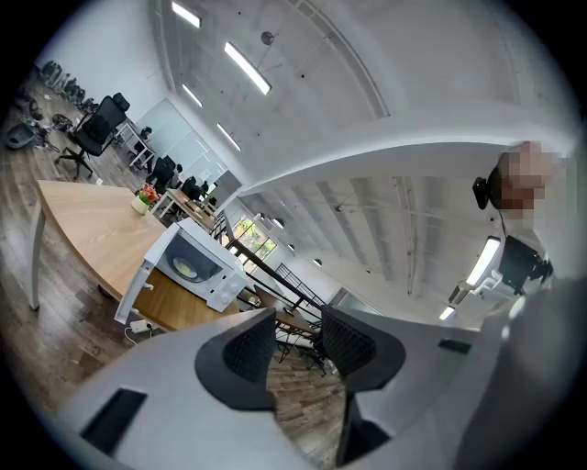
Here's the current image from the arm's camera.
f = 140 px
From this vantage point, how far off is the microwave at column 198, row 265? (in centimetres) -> About 72.6 centimetres
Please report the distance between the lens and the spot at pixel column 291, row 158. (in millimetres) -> About 3626 millimetres
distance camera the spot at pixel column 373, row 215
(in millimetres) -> About 3093 millimetres
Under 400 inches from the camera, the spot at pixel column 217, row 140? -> Yes
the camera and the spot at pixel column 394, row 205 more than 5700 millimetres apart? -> No
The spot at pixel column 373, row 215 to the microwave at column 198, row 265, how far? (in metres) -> About 3.495 metres
